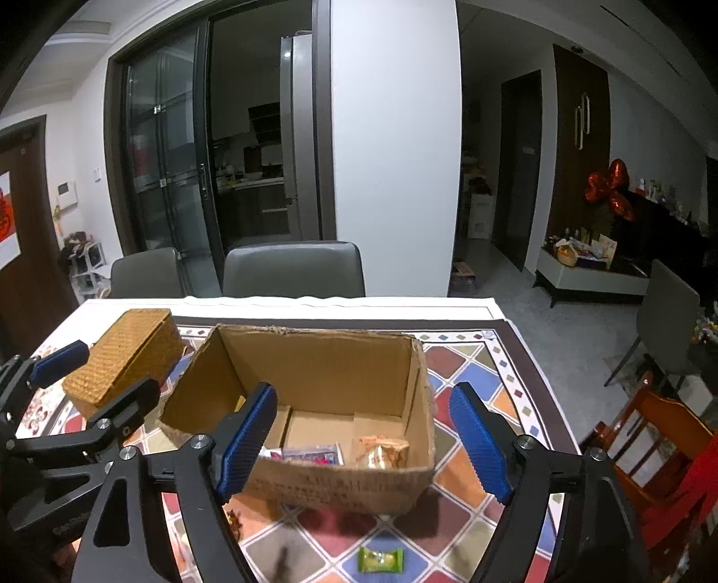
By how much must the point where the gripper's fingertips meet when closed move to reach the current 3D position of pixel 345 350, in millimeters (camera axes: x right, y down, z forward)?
(-20, 7, 162)

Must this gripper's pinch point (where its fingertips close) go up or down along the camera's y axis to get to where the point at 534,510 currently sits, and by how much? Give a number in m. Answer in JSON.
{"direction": "down", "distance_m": 0.017}

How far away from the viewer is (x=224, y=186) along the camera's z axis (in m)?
2.96

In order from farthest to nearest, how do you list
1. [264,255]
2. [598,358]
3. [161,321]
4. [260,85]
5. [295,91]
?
[260,85]
[598,358]
[295,91]
[264,255]
[161,321]

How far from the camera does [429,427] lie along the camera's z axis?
186mm

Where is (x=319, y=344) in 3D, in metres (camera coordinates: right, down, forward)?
(-0.046, 0.038, 0.290)

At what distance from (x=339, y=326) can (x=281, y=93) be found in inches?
55.49

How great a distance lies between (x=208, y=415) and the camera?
0.852 ft

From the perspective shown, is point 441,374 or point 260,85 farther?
point 260,85

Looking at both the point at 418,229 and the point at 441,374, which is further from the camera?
the point at 418,229

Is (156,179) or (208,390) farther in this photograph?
(156,179)

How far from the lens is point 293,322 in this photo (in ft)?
1.85

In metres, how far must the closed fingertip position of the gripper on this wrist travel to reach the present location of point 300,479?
0.12

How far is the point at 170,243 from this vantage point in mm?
1482

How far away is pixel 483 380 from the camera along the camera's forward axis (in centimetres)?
41.2

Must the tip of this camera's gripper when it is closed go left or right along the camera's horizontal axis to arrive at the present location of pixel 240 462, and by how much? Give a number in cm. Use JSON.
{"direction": "left", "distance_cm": 4.2}

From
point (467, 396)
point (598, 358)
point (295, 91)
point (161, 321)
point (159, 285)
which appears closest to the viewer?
point (467, 396)

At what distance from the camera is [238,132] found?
273.7 centimetres

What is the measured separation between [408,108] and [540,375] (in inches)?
45.87

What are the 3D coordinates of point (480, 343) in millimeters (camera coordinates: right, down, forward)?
(223, 66, 492)

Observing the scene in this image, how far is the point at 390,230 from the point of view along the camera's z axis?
1309 millimetres

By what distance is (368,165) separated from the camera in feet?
3.74

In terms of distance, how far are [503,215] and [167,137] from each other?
337.0 centimetres

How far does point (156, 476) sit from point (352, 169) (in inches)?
51.00

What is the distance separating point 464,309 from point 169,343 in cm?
62.0

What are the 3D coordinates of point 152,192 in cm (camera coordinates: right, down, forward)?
(-136.1, -75.5, 128.4)

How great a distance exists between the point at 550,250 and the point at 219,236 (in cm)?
246.3
